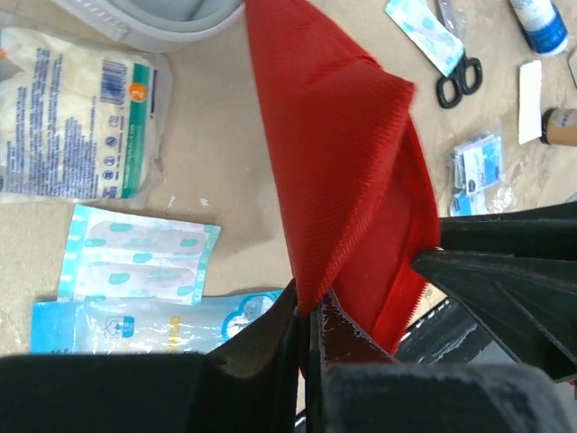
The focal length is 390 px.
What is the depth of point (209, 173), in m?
0.268
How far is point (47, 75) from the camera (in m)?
0.199
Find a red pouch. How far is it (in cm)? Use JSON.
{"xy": [359, 216], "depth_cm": 10.2}
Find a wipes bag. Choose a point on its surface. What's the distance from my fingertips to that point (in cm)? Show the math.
Where the fingertips would meet: pixel (311, 286), depth: about 14.8 cm
Wipes bag: pixel (57, 101), depth: about 20.2 cm
Forward = object depth - fingertip depth = 20.2 - 14.8 = 5.4 cm
Right of the fingertips: about -13.7 cm
Down from the fingertips: about -8.7 cm
Total distance = sqrt(forward^2 + right^2 + down^2) = sqrt(5.4^2 + (-13.7)^2 + (-8.7)^2) = 17.1 cm
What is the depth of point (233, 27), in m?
0.252
